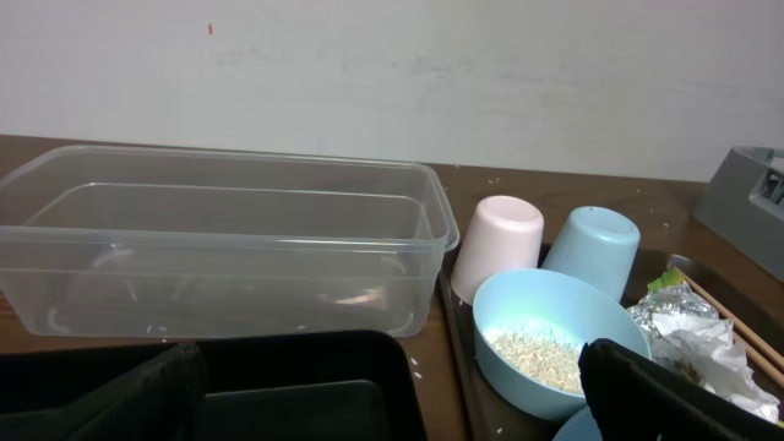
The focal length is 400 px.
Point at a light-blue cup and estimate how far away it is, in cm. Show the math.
Pixel: (592, 252)
Opposite edges: (561, 231), (632, 264)
Size in the image = sqrt((632 - 561)^2 + (264 - 231)^2) = 78 px
True size: about 6.1 cm
Depth = focal length * true size / size in the image = 400 * 6.1 / 78 = 31.3 cm
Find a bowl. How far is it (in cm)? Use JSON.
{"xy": [540, 299], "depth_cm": 32.6}
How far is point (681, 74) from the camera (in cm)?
56.7
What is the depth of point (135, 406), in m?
0.070
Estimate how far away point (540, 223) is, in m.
0.329
